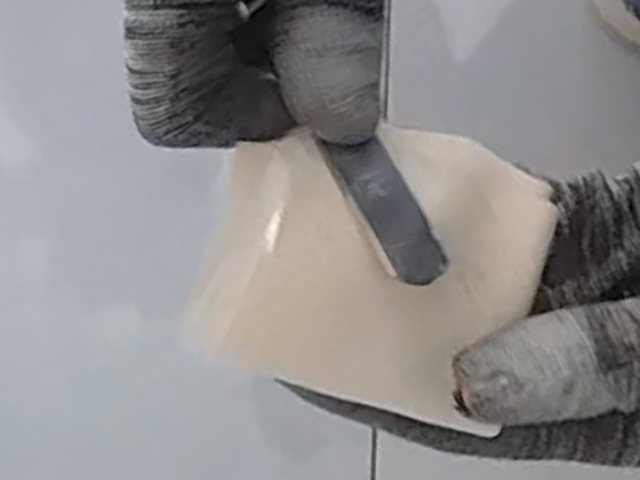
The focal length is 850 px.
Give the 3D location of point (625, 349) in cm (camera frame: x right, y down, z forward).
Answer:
(5.8, 2.1, 16.3)

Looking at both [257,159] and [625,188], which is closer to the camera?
[257,159]

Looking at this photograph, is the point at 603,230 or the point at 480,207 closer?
the point at 480,207

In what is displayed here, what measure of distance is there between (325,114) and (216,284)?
4.3 cm

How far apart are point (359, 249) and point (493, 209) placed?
32 millimetres

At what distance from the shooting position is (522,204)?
0.188 m

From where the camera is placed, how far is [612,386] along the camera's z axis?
0.539ft

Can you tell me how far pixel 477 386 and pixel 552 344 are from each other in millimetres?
17

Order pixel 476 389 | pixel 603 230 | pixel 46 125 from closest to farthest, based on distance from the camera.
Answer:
1. pixel 476 389
2. pixel 603 230
3. pixel 46 125

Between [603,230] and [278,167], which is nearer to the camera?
[278,167]

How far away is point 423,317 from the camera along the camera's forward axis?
0.592ft

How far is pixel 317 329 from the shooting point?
0.173m

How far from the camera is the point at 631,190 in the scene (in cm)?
21.7

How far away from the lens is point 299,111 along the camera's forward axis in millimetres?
181

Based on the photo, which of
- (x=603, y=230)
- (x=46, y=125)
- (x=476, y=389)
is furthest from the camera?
(x=46, y=125)

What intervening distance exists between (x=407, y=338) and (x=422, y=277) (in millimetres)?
14

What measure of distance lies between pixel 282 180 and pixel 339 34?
33 mm

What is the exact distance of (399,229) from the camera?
0.584 feet

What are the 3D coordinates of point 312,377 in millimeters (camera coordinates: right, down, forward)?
(-2, 28, 175)

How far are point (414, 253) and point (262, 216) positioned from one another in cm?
3.3

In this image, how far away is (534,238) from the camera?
0.187m

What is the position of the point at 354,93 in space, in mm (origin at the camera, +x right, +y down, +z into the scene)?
(7, -31, 182)

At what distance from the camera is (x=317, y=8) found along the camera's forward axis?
0.179 m
